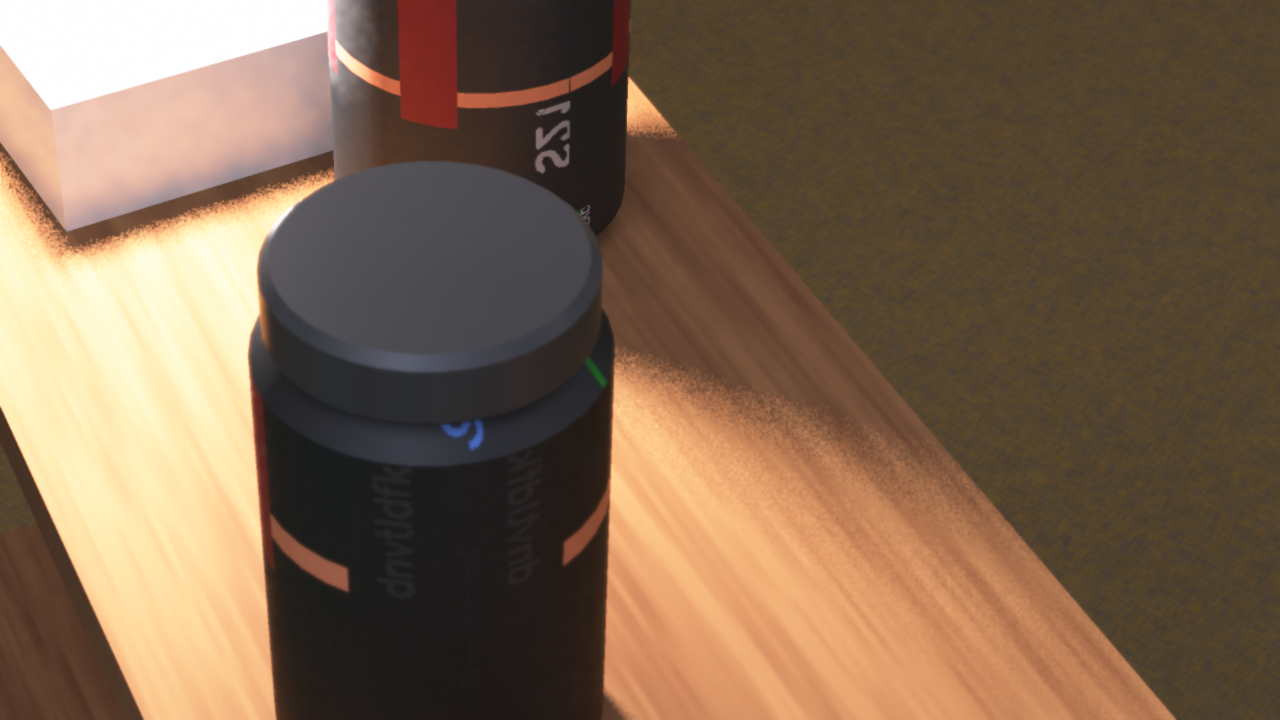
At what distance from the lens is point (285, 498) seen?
1.523 feet

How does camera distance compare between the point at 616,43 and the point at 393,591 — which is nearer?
the point at 393,591

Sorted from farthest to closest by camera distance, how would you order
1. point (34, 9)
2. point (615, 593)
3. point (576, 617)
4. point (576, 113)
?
point (34, 9) > point (576, 113) > point (615, 593) > point (576, 617)

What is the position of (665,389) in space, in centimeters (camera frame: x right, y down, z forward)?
(0.6, 0.7, 61.0)

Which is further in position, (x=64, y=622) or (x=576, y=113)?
(x=64, y=622)

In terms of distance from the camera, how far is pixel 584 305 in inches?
17.67

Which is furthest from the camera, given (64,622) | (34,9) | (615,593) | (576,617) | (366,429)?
(64,622)

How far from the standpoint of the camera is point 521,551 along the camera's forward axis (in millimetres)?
463

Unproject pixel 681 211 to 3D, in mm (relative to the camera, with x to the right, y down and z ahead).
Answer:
(10, -37, 664)

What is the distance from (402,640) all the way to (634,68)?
8.027 ft

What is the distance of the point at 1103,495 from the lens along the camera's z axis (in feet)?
7.80

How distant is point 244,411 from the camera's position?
1.967 ft

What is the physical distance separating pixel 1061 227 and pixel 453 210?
7.450 ft

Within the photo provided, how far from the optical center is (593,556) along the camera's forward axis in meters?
0.48

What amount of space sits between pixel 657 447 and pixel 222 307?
111 mm

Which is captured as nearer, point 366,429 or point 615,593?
point 366,429

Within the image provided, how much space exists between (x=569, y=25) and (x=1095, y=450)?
1.88 m

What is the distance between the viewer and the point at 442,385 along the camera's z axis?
0.44m

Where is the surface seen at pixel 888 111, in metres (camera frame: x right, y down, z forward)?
(0.262, -0.262, 2.841)

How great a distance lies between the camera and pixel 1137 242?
2673 millimetres

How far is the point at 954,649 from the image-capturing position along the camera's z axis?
1.800 ft

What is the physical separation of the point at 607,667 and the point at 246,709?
7.2cm

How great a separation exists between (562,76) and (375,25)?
0.04 metres
